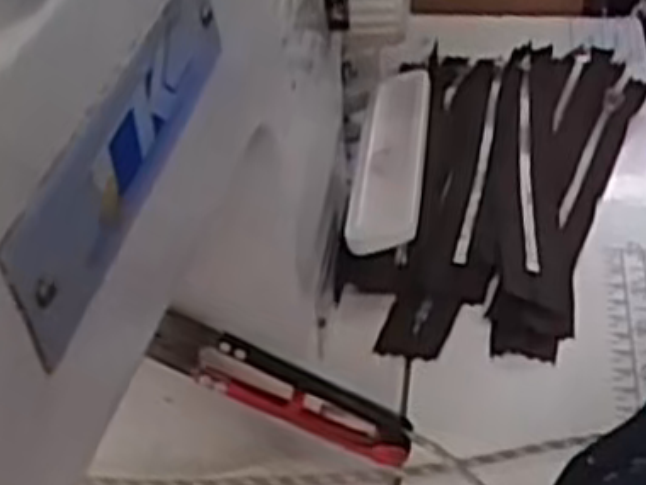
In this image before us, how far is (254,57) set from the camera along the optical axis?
30.2 centimetres

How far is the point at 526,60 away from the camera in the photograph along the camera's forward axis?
0.57 meters

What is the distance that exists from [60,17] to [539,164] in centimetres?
34.2

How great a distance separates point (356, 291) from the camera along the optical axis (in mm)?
464

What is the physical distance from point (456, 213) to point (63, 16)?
12.19 inches

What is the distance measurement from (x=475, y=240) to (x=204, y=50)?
24.3 centimetres

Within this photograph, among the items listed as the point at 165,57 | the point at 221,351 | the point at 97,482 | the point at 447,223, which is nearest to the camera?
the point at 165,57

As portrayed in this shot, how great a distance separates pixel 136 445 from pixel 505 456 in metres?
0.12

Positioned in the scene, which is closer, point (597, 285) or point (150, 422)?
point (150, 422)

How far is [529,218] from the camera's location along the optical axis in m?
0.48

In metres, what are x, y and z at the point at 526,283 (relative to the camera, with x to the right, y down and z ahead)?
(0.078, 0.016, 0.449)

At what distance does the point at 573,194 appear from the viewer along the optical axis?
0.50 meters

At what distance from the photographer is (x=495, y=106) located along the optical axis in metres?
0.54

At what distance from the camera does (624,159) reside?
0.52 m

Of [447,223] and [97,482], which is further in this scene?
[447,223]

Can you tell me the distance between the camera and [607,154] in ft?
1.72

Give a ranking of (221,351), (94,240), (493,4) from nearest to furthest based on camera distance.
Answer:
1. (94,240)
2. (221,351)
3. (493,4)

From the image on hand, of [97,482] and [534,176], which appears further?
[534,176]

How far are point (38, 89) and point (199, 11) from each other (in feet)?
0.22

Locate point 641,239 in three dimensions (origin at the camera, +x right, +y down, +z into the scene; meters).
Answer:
(0.132, -0.001, 0.482)

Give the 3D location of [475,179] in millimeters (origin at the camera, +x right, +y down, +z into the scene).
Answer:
(67, -28, 515)

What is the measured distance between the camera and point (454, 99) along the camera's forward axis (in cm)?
56.5

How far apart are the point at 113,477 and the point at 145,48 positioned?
0.21 meters
